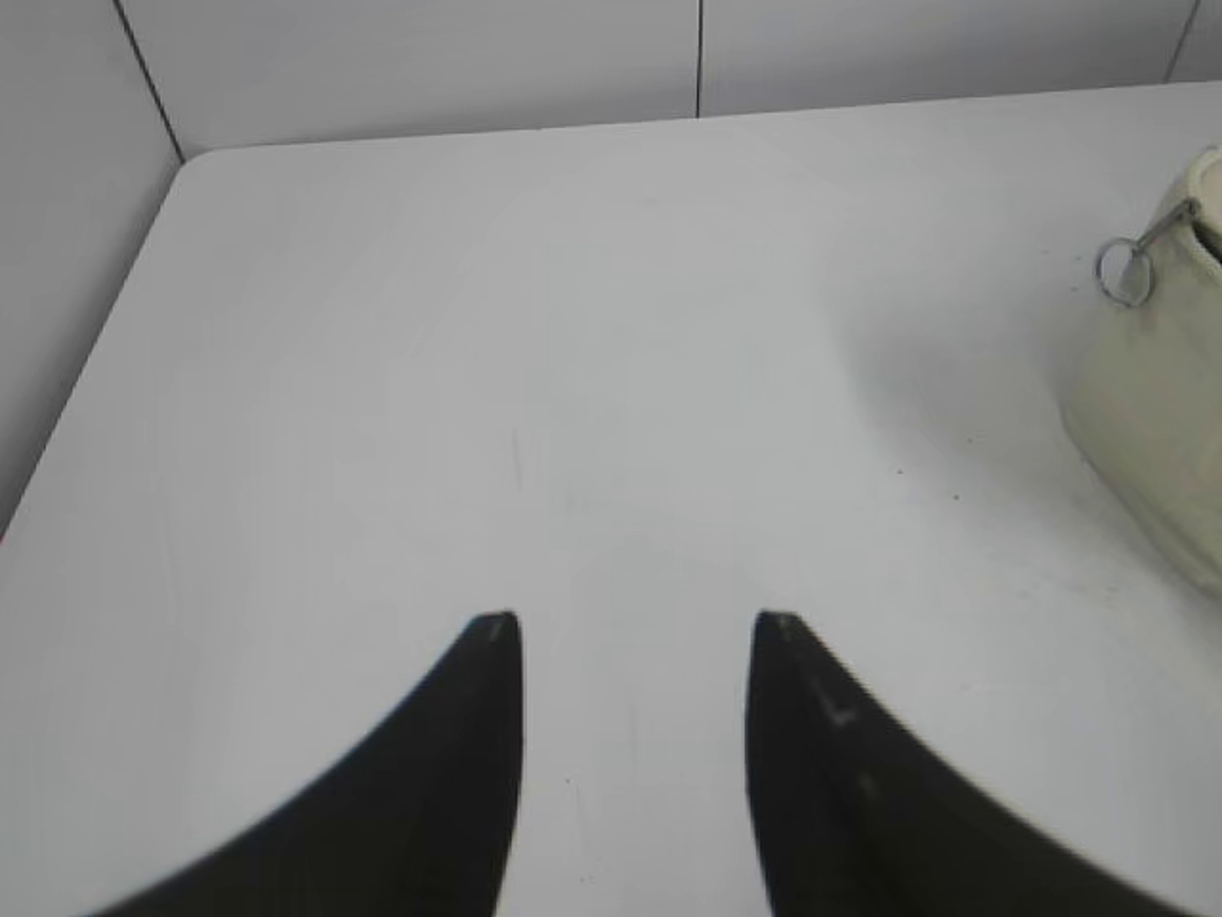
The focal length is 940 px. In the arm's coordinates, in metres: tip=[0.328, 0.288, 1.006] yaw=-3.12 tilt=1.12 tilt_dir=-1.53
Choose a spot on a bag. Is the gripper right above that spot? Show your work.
Bag: pixel (1156, 390)
Where the gripper would land: below the image
Error right in the image ≈ 0.213 m
Error up in the image ≈ 0.224 m
Image right, in the arm's axes = (cos(yaw), sin(yaw)) = (cos(-3.12), sin(-3.12)) = (-1.000, -0.022)
Image up, in the arm's axes = (-sin(yaw), cos(yaw)) = (0.022, -1.000)
Move = error right × image right + error up × image up = 0.213 × (-1.000, -0.022) + 0.224 × (0.022, -1.000) = (-0.208, -0.229) m
Target = tip + move = (0.328, 0.288) + (-0.208, -0.229) = (0.120, 0.059) m
Length of the move = √((-0.208)² + (-0.229)²) = 0.309 m
Lined up (within 0.02 m)? 0.309 ≥ 0.02, so no
